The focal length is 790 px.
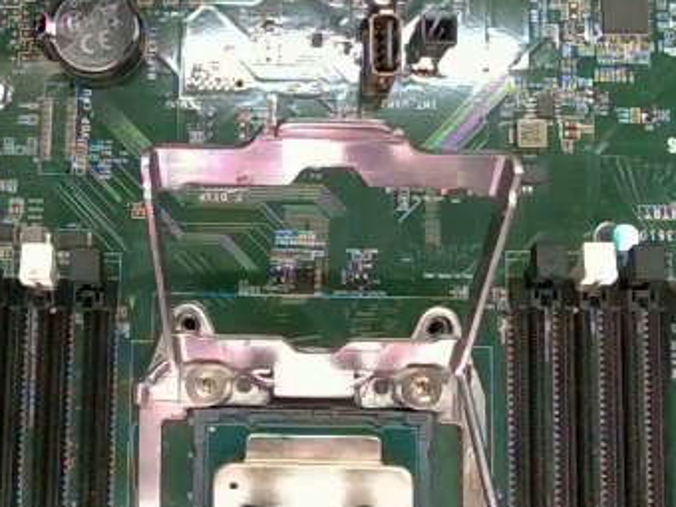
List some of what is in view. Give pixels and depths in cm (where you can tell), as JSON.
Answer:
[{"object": "thin metal cover", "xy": [329, 148]}, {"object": "flat silvery chip", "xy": [317, 466], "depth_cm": 16.7}]

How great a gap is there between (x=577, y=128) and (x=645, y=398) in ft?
0.201

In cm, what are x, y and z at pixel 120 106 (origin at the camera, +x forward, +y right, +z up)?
(17.6, -5.0, 3.4)

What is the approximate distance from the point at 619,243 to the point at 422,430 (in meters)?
0.059

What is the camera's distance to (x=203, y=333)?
0.569ft

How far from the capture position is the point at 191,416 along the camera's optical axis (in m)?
0.171

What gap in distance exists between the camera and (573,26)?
18.6 centimetres

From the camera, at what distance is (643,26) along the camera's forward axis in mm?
186

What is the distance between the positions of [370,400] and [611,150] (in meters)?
0.079

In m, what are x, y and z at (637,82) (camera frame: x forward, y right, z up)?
(0.186, 0.069, 0.040)

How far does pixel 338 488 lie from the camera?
167 millimetres

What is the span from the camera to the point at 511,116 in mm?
183

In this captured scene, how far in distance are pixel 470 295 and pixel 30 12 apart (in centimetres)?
12.0

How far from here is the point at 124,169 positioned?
6.92 inches

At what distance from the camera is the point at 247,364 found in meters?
0.171
